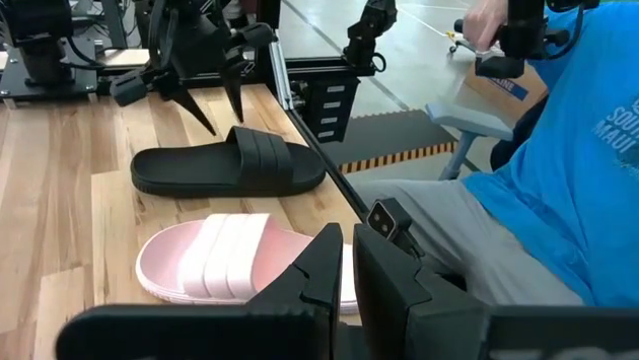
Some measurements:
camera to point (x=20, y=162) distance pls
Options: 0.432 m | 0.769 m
0.432 m
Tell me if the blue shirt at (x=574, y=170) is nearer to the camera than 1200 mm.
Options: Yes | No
Yes
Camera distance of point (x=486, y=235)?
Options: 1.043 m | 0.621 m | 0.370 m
0.621 m
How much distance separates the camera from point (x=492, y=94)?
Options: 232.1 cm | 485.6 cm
232.1 cm
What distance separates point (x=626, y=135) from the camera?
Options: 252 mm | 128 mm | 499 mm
499 mm
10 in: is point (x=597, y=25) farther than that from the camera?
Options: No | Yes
Yes
